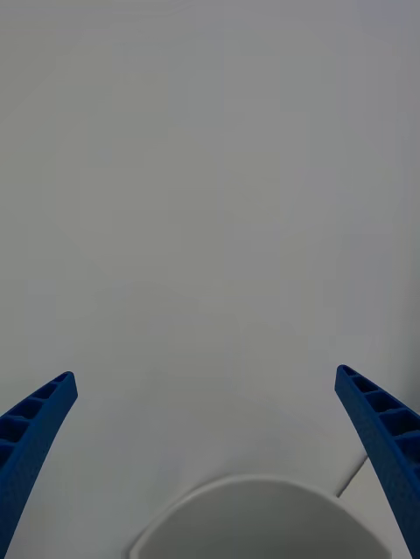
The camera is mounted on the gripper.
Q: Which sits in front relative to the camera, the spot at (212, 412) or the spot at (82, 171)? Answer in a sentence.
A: Looking at the spot at (212, 412) and the spot at (82, 171), the camera sits closer to the spot at (82, 171).
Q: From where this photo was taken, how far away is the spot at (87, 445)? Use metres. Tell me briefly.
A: The spot at (87, 445) sits 0.227 m from the camera.
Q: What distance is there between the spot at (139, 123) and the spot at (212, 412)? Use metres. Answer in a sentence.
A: The vector from the spot at (139, 123) to the spot at (212, 412) has a length of 0.237 m.
